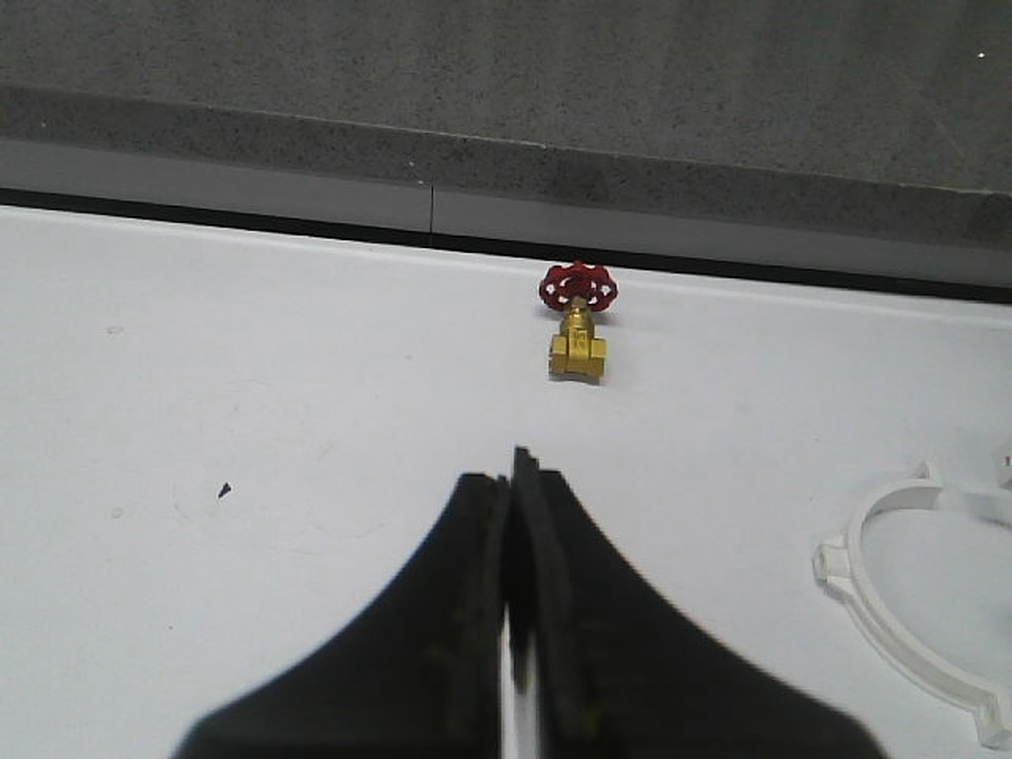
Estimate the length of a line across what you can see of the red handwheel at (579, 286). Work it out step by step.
Physical span ≈ 5.0 cm
Edge pixels: (541, 286), (615, 286)
Apparent span = 615 - 541 = 74 px
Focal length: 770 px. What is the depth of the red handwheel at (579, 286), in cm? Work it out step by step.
Depth = focal length · physical span / apparent span = 770 · 5.0 / 74 = 52.0 cm
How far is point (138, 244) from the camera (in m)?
0.550
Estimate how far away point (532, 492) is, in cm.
11.1
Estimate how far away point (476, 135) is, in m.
0.512
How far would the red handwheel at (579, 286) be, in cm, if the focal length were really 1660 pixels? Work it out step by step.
Depth = focal length · physical span / apparent span = 1660 · 5.0 / 74 = 112.2 cm
